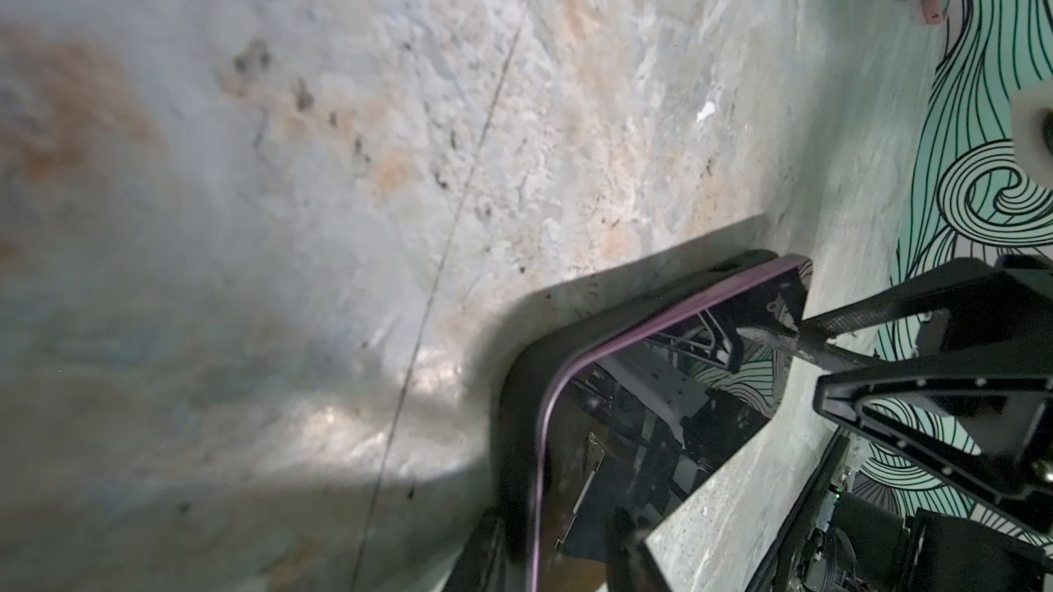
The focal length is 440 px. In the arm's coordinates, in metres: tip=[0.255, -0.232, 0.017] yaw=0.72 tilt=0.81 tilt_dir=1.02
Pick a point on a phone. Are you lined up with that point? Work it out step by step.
Phone: at (655, 417)
Spot straight below the gripper: (550, 533)
Gap right in the image ≈ 0.037 m
Gap up in the image ≈ 0.012 m
Image right, in the arm's axes = (cos(yaw), sin(yaw)) = (cos(0.72), sin(0.72)) = (0.752, 0.659)
Image up, in the arm's axes = (-sin(yaw), cos(yaw)) = (-0.659, 0.752)
Move = gap right * image right + gap up * image up = 0.037 * (0.752, 0.659) + 0.012 * (-0.659, 0.752) = (0.020, 0.033) m
Goal = tip + move = (0.255, -0.232) + (0.020, 0.033) = (0.275, -0.199) m
Distance to move = sqrt(0.020^2 + 0.033^2) = 0.039 m
Lined up (within 0.02 m)? 0.039 >= 0.02, so no
